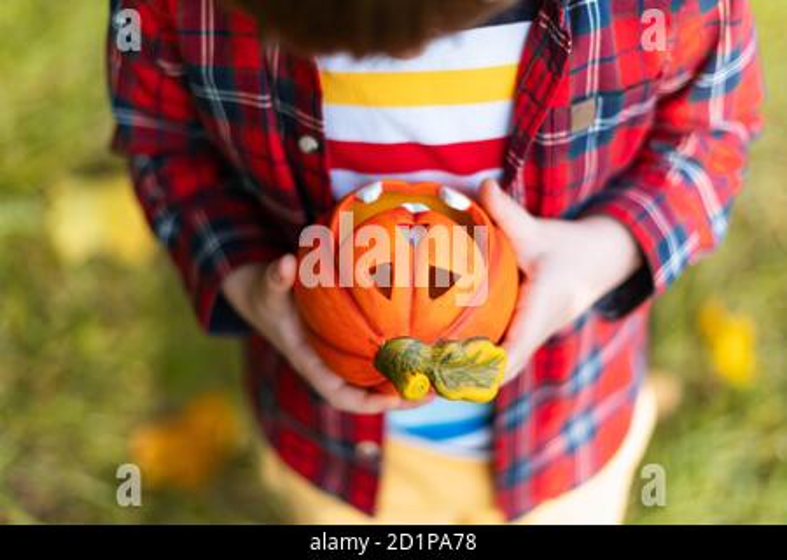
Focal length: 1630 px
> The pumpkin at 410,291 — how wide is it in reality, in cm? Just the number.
12.2
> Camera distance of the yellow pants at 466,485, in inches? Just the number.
43.1
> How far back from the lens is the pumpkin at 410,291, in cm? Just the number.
85.1
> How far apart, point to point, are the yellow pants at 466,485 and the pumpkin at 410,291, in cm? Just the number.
28.0
